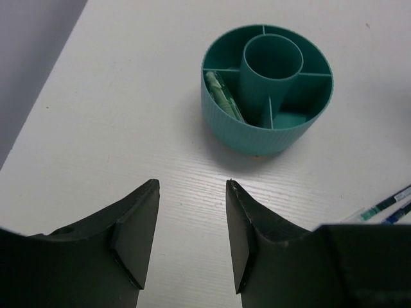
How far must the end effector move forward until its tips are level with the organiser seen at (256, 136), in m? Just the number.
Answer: 0.104
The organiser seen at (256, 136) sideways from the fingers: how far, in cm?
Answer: right: 6.4
